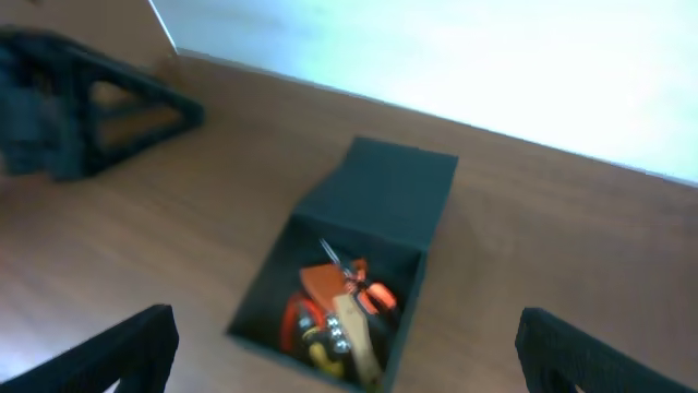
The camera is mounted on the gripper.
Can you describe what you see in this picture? An open dark box with several small tools and other items inside sits on a brown wooden surface, with dark gripper fingers at the lower corners and a blurry dark object at the upper left.
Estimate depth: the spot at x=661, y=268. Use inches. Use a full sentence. Measured from the camera, the spot at x=661, y=268 is 18.9 inches away.
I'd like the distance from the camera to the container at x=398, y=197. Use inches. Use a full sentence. The distance between the lens and the container at x=398, y=197 is 22.3 inches.
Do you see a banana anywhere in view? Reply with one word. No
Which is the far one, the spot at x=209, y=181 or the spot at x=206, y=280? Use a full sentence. As for the spot at x=209, y=181 and the spot at x=206, y=280, the farther away is the spot at x=209, y=181.
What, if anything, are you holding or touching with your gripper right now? My gripper isn't holding or touching anything.
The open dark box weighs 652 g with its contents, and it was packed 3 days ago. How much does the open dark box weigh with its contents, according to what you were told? The open dark box weighs 652 g with its contents.
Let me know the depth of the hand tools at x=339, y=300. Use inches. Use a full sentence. The range from the camera to the hand tools at x=339, y=300 is 18.5 inches.
